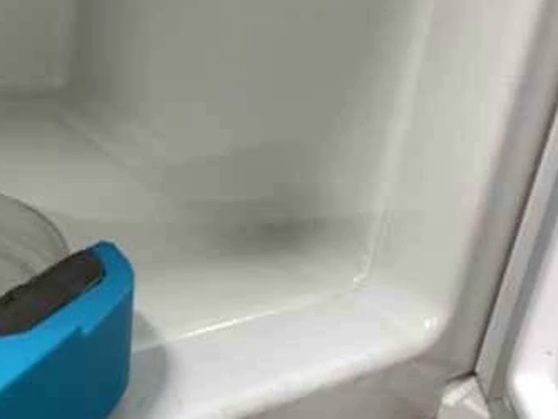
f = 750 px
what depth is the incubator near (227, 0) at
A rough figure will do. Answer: around 11 inches
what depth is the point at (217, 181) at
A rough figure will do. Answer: around 11 inches
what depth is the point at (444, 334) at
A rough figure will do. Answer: around 9 inches
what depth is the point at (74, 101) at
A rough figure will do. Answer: around 14 inches
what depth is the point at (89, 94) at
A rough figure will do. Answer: around 14 inches
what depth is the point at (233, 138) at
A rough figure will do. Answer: around 11 inches
